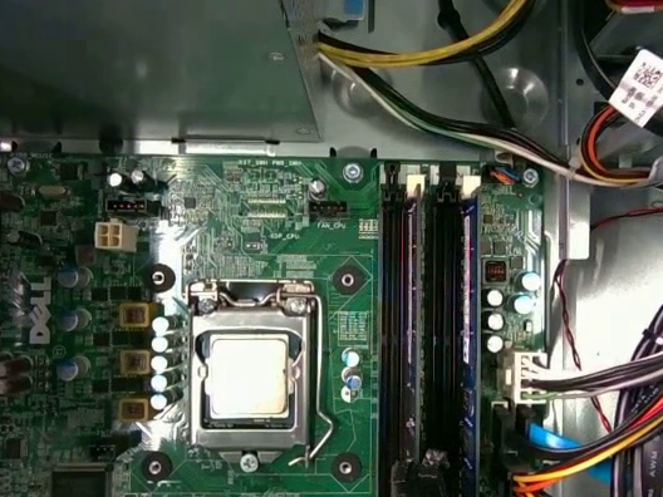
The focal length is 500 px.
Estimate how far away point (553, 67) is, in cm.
21.6
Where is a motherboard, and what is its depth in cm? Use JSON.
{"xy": [227, 336], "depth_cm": 19.3}
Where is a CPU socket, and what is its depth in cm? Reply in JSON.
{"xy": [255, 344], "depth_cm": 19.3}
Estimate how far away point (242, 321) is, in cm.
19.4
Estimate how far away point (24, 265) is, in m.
0.196
